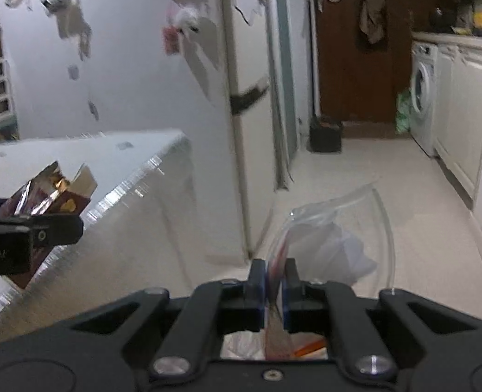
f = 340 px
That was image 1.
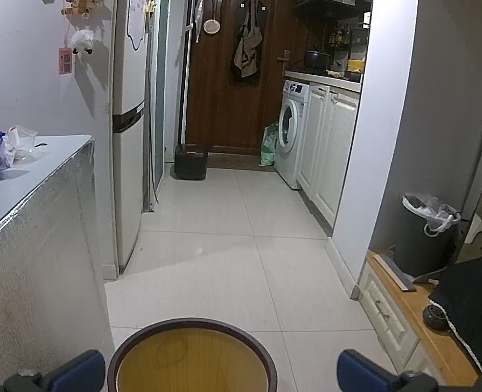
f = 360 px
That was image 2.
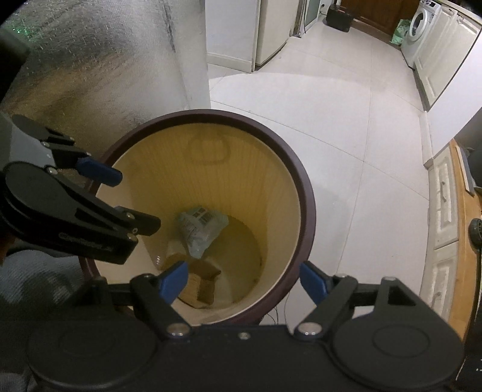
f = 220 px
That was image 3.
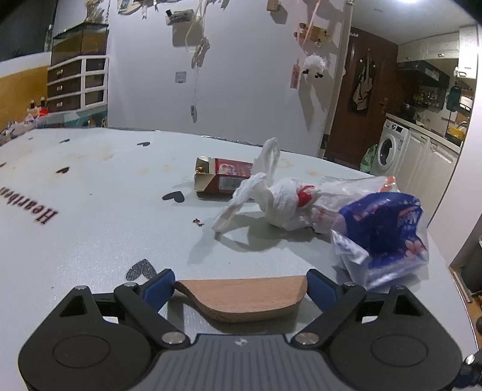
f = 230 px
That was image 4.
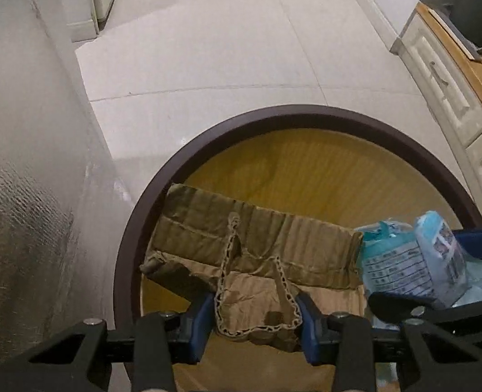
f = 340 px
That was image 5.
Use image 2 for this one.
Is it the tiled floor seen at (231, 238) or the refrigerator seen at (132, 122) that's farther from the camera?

The tiled floor is further away.

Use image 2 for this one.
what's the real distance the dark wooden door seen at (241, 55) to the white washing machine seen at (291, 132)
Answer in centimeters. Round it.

It comes to 96 centimeters.

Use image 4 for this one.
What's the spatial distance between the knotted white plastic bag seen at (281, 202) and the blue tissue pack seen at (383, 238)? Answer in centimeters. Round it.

The distance is about 11 centimeters.

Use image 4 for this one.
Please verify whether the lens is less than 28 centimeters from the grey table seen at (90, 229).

Yep

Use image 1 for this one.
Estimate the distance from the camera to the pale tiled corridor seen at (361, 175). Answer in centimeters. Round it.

It's roughly 215 centimeters from the lens.

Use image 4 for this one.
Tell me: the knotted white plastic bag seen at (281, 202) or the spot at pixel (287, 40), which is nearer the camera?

Pretty sure it's the knotted white plastic bag seen at (281, 202).

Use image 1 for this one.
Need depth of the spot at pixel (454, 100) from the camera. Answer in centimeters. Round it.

Depth: 169 centimeters.

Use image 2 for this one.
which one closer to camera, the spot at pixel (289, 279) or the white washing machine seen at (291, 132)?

Looks like the spot at pixel (289, 279).

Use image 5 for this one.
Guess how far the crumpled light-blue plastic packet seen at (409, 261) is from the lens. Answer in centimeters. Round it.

Somewhere near 16 centimeters.

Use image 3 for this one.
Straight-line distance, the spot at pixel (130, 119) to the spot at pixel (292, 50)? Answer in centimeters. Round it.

Somewhere around 137 centimeters.

